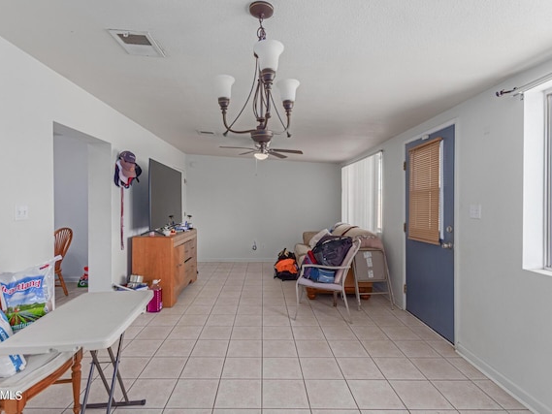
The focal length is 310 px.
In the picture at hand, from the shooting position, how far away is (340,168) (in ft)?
22.6

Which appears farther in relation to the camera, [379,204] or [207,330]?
[379,204]

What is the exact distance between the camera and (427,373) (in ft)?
7.99

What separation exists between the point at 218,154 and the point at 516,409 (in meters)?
5.53

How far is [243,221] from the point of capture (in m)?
6.62

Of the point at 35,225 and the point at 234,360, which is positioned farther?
the point at 234,360

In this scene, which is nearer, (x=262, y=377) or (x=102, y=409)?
(x=102, y=409)

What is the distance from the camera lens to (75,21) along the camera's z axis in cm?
159

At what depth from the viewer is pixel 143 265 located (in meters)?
3.68

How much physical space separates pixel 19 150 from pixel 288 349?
258cm

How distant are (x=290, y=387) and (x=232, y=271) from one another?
3.66m

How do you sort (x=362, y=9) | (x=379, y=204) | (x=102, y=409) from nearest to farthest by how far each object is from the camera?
(x=362, y=9) → (x=102, y=409) → (x=379, y=204)

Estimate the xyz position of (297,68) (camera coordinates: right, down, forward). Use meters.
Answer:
(0.15, -0.96, 2.13)

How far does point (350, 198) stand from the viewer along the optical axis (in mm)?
6177

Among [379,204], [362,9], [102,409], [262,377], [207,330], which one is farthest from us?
[379,204]

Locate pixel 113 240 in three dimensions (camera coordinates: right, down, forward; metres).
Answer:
(-1.80, 0.38, 3.33)

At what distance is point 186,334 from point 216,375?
0.85 m

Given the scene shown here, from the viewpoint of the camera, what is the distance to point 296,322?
11.2ft

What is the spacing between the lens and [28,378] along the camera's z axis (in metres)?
1.38

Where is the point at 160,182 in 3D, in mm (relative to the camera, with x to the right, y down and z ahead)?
(-1577, -331, 4112)

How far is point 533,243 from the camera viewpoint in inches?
85.9

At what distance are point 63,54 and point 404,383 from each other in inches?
130

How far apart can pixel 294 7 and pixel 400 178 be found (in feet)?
9.80
